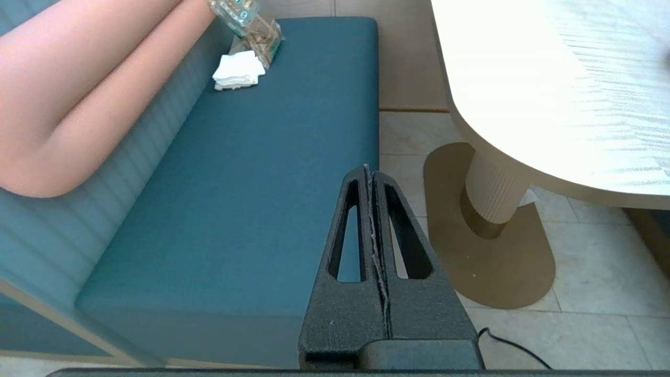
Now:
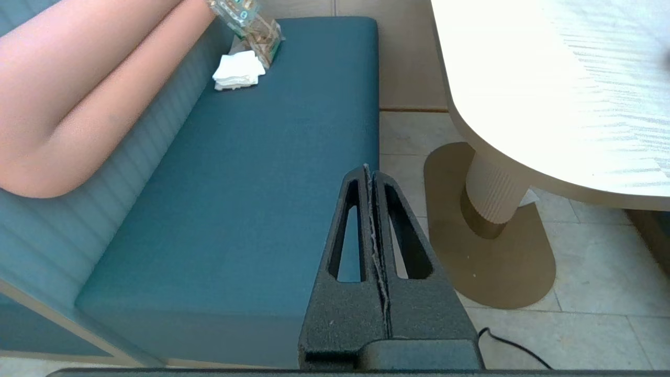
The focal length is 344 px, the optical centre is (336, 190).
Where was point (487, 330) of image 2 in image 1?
[486, 330]
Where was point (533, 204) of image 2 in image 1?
[532, 204]
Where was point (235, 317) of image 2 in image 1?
[235, 316]
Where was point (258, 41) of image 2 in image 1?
[258, 41]
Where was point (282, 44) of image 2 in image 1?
[282, 44]
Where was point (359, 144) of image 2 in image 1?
[359, 144]
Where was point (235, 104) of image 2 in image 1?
[235, 104]
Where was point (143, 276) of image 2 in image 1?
[143, 276]
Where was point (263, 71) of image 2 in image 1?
[262, 71]
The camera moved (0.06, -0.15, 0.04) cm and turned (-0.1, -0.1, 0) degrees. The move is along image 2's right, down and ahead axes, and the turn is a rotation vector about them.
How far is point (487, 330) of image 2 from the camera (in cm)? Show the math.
In image 1: (486, 330)
Lens distortion: small
Without the rotation = (486, 330) rotated by (0.1, 0.1, 0) degrees = (487, 329)
Shift in y = 329 − 330 = -1 px, too small to triangulate
Depth ≈ 96.3 cm
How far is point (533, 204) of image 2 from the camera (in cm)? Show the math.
In image 1: (532, 204)
Lens distortion: small
Without the rotation = (532, 204) rotated by (0.1, 0.1, 0) degrees = (533, 203)
Shift in y = 203 − 204 = -1 px, too small to triangulate
Depth ≈ 122.8 cm
